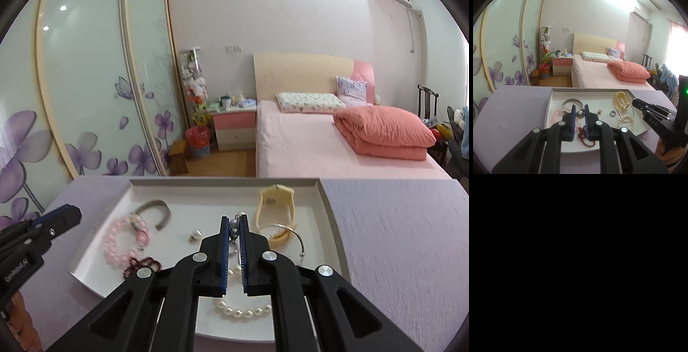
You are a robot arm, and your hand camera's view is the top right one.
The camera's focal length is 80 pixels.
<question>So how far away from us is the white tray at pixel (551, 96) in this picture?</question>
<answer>26 cm.</answer>
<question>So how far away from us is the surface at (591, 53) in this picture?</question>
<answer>183 cm.</answer>
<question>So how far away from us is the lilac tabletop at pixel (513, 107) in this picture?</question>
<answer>22 cm.</answer>
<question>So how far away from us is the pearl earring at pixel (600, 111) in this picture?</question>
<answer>25 cm.</answer>
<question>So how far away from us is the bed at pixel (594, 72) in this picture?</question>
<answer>124 cm.</answer>
